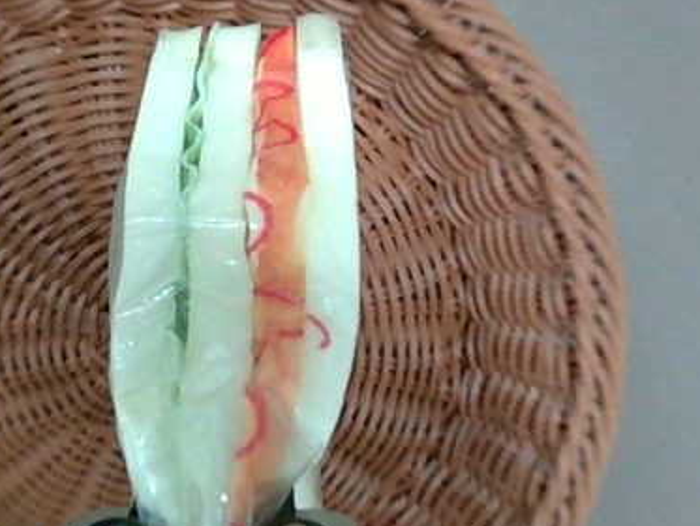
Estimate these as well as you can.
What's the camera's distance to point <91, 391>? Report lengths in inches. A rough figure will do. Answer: Approximately 10 in
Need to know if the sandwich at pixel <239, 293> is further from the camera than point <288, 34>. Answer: No
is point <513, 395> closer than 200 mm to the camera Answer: No
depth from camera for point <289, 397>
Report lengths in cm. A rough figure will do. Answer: Approximately 14 cm
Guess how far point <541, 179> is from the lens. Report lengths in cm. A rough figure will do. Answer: Approximately 22 cm
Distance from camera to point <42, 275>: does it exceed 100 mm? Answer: Yes
